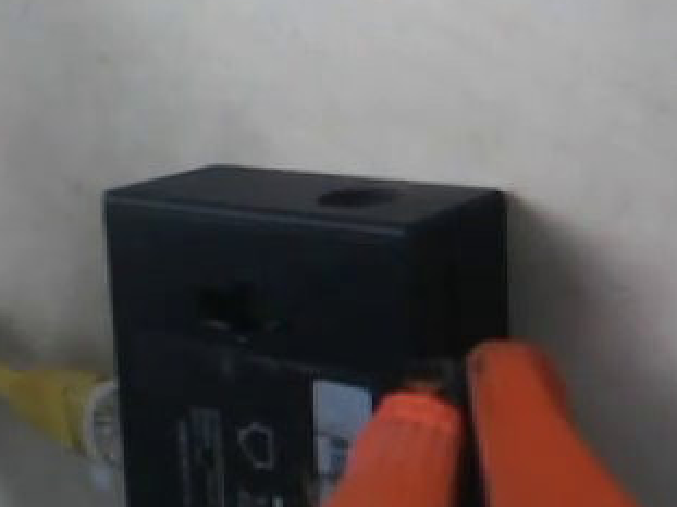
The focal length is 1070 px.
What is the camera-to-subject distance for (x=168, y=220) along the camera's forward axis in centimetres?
13.1

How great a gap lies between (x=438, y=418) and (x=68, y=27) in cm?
9.9

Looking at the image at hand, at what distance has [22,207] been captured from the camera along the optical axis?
18.9 centimetres

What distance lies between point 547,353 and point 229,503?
0.144 feet

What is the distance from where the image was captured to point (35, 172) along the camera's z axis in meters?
0.184

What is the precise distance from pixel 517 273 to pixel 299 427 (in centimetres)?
3.1

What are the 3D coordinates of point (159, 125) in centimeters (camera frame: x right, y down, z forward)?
(-2.6, -1.9, 16.2)

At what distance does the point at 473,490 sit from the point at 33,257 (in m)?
0.111

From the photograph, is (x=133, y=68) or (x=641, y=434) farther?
(x=133, y=68)

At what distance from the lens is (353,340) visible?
117 mm

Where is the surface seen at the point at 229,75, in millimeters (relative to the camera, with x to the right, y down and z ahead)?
(-15, -25, 151)

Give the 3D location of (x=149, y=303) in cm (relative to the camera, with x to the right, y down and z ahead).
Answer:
(-2.3, 0.6, 13.7)

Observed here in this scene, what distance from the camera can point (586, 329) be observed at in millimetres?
125

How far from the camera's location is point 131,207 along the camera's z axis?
0.444 feet

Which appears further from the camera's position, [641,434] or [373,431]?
[641,434]

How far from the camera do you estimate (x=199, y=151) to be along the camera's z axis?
15.9cm

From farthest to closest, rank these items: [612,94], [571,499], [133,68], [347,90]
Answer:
[133,68] → [347,90] → [612,94] → [571,499]

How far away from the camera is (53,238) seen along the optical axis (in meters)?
0.185

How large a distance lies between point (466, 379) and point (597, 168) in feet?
0.093

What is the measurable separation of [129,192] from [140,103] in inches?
1.18

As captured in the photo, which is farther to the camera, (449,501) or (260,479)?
(260,479)

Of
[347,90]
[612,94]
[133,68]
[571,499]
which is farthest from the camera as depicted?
[133,68]

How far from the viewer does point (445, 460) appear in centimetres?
9.4
